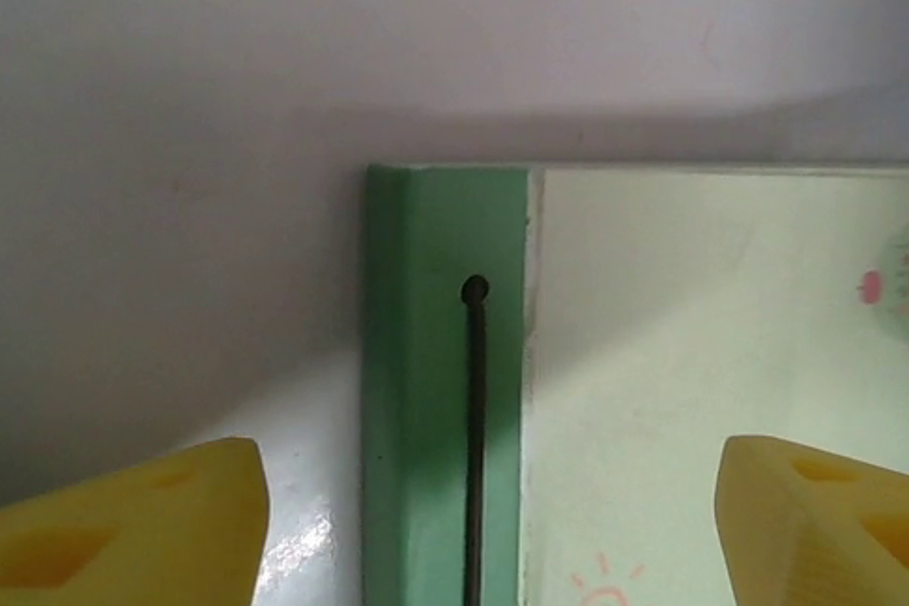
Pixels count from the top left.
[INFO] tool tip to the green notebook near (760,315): 62 mm
